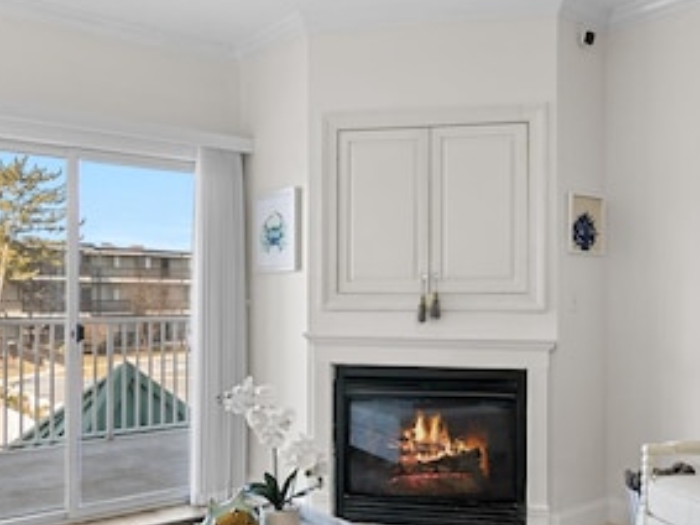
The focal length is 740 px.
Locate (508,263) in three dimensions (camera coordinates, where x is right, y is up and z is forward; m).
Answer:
(0.77, -0.02, 3.66)

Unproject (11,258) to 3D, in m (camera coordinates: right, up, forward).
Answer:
(-1.70, 0.01, 3.63)

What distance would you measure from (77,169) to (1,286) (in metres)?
0.71

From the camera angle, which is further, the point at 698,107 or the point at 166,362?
the point at 166,362

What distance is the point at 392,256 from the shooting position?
3765mm

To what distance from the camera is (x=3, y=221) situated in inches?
142

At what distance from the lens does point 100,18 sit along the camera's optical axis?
377 centimetres

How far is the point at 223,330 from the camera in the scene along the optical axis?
4126 mm

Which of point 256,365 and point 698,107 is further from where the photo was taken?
point 256,365

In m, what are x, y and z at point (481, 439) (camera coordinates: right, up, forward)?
(0.65, -0.89, 3.66)

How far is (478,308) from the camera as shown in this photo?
3.67 metres

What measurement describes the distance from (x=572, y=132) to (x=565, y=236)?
20.5 inches

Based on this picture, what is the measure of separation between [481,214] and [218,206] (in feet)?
4.80

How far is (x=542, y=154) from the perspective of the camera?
12.0ft

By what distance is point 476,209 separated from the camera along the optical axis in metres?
3.70

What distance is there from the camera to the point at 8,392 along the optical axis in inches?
149

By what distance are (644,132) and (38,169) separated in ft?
9.99

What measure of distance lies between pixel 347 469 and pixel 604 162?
2070 millimetres

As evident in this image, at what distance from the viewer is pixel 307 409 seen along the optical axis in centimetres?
380

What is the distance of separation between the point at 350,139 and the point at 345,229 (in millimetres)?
455
